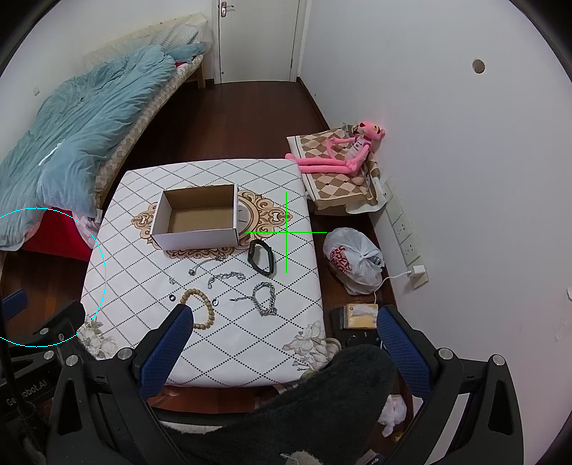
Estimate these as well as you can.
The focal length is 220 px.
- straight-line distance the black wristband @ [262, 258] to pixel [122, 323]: 34.3 cm.
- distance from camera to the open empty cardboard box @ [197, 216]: 48.9 cm.
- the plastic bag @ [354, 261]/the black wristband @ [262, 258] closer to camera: The black wristband.
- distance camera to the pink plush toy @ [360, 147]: 83.7 cm.
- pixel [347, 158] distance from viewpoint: 90.1 cm.
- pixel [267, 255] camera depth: 45.9 cm.
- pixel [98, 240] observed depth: 43.0 cm.
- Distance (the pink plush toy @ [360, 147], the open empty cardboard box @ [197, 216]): 72.1 cm.
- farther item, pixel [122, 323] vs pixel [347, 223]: Pixel [347, 223].
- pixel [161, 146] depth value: 128.3 cm.
